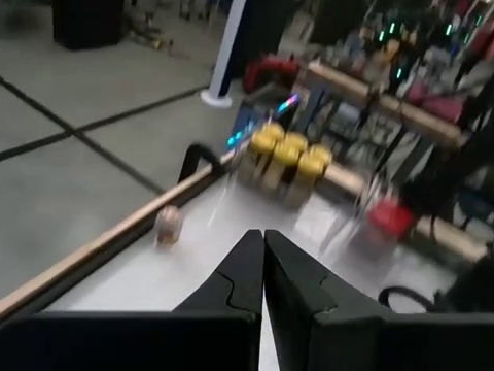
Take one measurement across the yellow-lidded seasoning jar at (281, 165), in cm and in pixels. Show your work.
True size ≈ 9.7 cm
Endpoints: (270, 191), (290, 145)
Size in the image = √((290 - 270)² + (191 - 145)²) = 50 px
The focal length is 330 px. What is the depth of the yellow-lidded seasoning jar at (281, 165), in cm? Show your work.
Depth = focal length · true size / size in the image = 330 · 9.7 / 50 = 64.0 cm
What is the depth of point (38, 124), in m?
2.081
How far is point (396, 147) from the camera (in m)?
2.767
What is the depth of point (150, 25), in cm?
427.7
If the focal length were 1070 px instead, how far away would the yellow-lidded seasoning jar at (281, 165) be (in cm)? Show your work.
Depth = focal length · true size / size in the image = 1070 · 9.7 / 50 = 207.6 cm
